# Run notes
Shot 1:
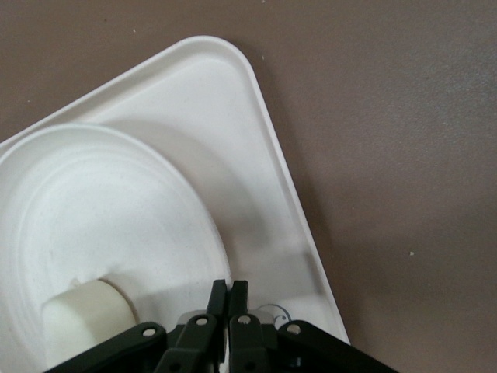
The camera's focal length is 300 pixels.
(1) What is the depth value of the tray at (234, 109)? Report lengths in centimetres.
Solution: 16.9 cm
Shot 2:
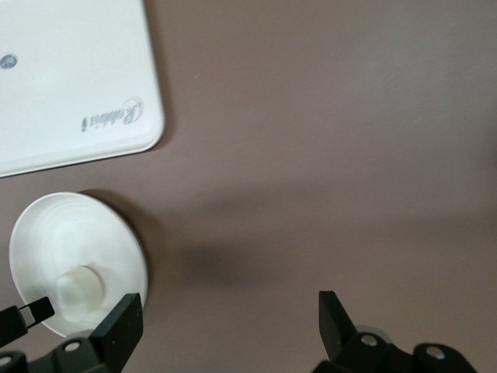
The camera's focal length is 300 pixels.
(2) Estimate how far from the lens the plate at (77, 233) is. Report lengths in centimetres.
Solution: 38.1 cm
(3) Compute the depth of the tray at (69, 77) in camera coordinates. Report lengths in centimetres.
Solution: 35.2 cm
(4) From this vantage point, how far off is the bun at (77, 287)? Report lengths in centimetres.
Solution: 37.9 cm
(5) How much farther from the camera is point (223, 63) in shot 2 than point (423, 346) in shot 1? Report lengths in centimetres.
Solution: 16.2 cm
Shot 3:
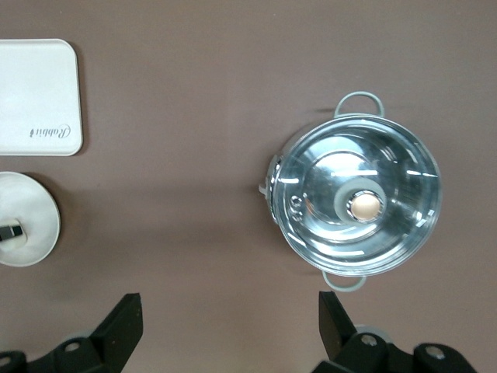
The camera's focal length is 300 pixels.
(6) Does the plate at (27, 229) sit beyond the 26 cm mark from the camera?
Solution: yes
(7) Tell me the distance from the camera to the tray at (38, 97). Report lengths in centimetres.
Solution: 58.5 cm
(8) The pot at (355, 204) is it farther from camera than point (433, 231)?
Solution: no
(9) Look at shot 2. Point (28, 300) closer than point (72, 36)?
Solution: no
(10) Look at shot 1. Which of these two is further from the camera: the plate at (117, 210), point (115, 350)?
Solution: the plate at (117, 210)
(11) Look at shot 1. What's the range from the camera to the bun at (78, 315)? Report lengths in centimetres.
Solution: 16.4 cm
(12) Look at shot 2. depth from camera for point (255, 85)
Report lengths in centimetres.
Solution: 31.3 cm
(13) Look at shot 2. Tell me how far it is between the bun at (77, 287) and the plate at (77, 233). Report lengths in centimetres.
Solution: 7.0 cm
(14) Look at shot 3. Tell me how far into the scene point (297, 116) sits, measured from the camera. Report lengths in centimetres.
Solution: 55.9 cm
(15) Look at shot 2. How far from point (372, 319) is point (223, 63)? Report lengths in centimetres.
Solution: 31.9 cm
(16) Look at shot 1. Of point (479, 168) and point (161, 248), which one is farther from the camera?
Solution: point (161, 248)
